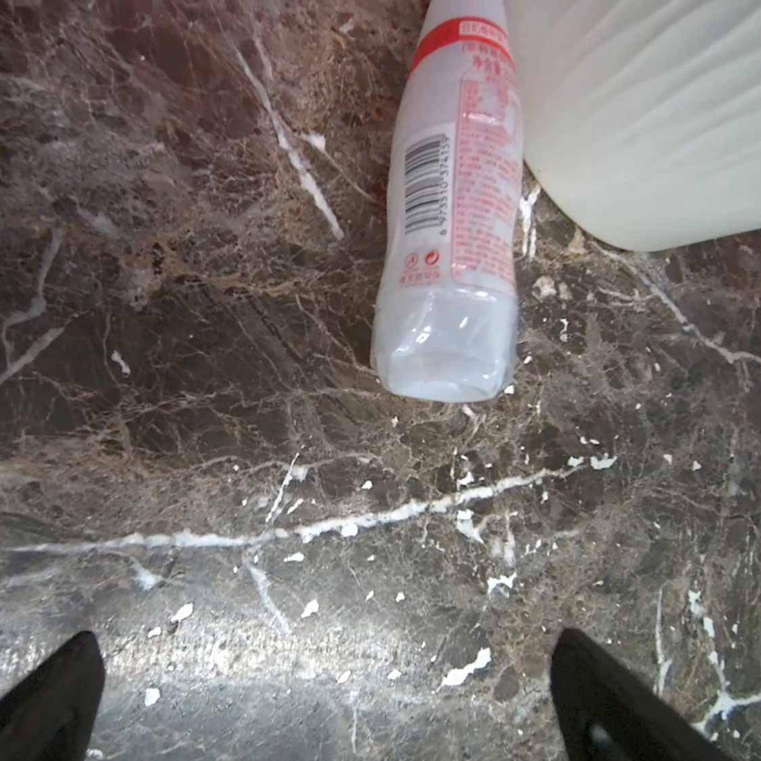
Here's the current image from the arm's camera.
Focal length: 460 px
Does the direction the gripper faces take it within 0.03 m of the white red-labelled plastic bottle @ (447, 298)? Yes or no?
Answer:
No
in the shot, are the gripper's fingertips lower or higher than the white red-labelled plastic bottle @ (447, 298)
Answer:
In the shot, the gripper's fingertips appear lower than the white red-labelled plastic bottle @ (447, 298).
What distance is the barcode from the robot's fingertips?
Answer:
Estimated at 0.166 m.
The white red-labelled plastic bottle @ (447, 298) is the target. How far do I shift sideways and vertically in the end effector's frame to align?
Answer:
You'd move 0.043 m right and 0.044 m up.
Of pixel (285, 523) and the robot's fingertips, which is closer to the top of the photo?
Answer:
Pixel (285, 523) is closer to the top edge than the robot's fingertips.
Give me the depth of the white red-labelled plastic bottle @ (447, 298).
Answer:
0.161 m.
